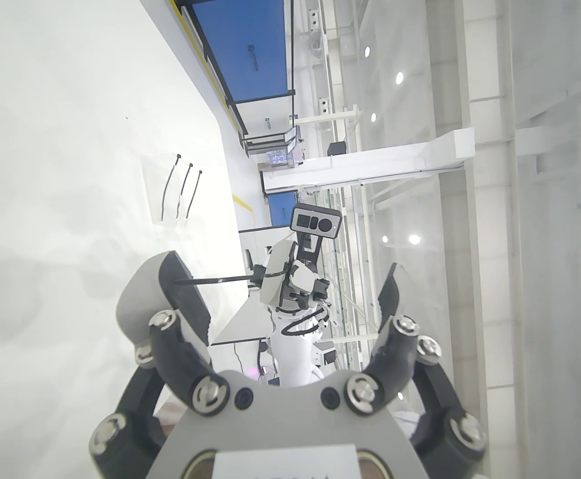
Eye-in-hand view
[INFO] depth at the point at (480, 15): 2.57 metres
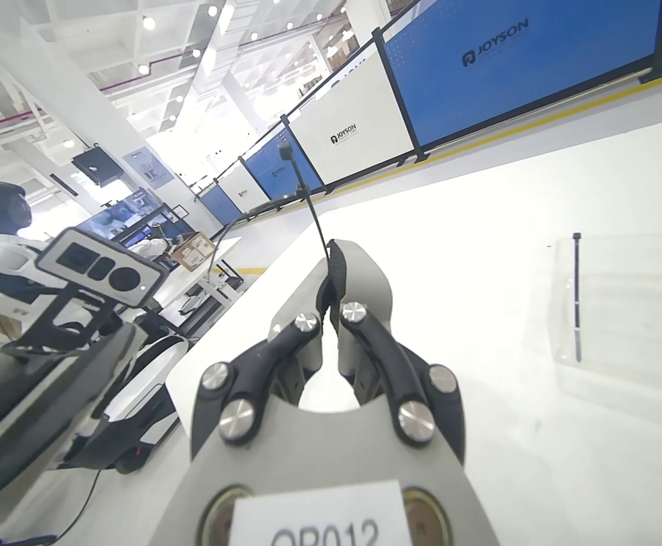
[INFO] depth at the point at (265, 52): 4.40 metres
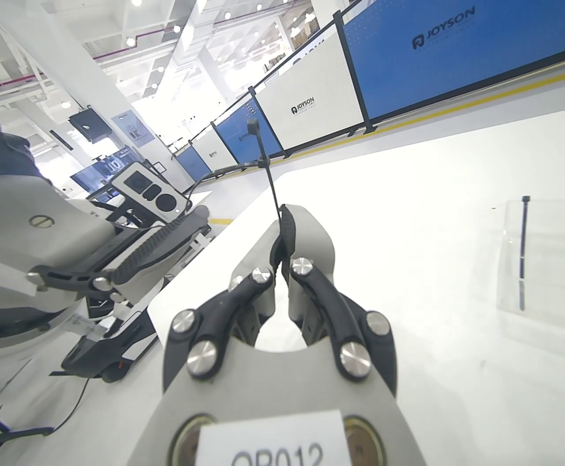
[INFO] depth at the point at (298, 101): 2.48 metres
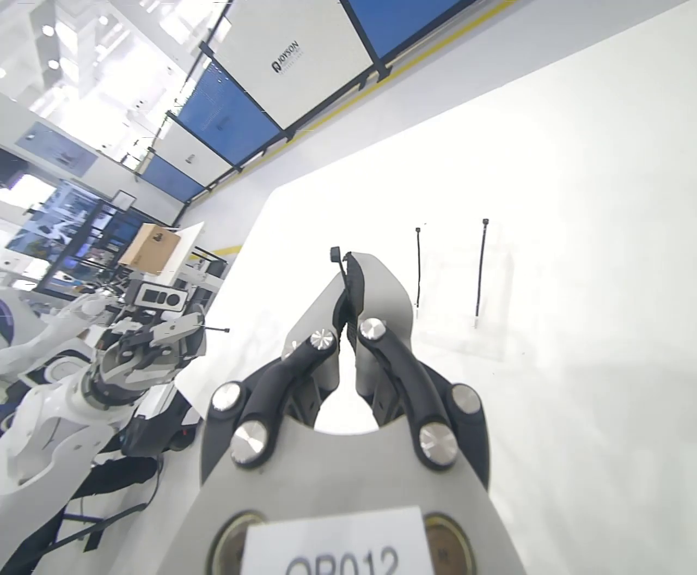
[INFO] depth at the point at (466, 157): 0.33 metres
